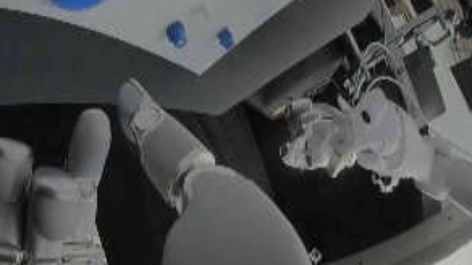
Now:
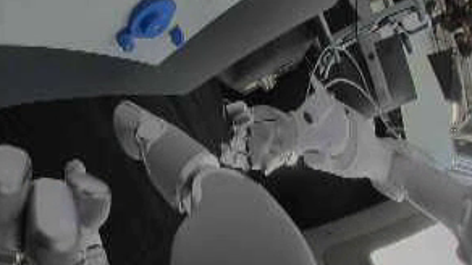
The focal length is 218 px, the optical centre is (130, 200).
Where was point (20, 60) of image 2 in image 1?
[63, 43]
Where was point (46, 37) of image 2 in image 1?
[95, 17]
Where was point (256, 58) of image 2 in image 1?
[287, 80]
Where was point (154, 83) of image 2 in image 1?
[193, 96]
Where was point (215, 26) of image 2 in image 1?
[260, 35]
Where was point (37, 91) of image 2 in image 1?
[78, 87]
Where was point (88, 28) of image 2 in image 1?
[141, 14]
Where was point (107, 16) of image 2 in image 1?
[162, 3]
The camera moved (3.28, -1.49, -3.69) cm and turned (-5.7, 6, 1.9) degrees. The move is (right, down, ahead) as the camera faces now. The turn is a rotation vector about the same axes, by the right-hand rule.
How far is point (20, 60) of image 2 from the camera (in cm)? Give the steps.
Match in image 1: (63, 43)
Lens distortion: too large to triangulate
Depth by eye ≈ 20.0 cm
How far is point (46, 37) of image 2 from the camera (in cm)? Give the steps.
Match in image 1: (95, 17)
Lens distortion: too large to triangulate
Depth by eye ≈ 18.6 cm
